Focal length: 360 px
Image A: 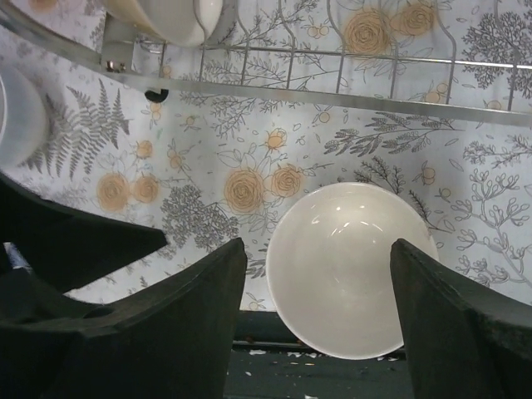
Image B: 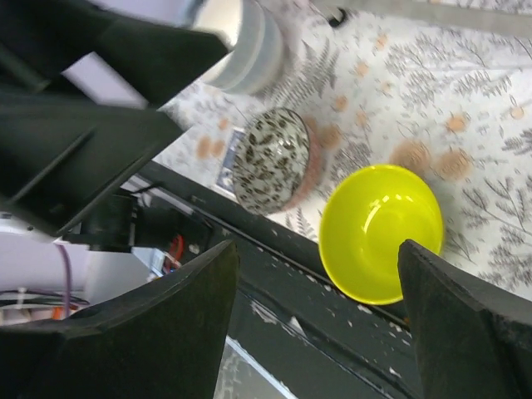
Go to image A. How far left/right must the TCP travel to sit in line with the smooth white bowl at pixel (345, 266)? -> Right 2.3 centimetres
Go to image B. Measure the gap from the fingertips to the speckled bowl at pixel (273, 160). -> Approximately 29.8 centimetres
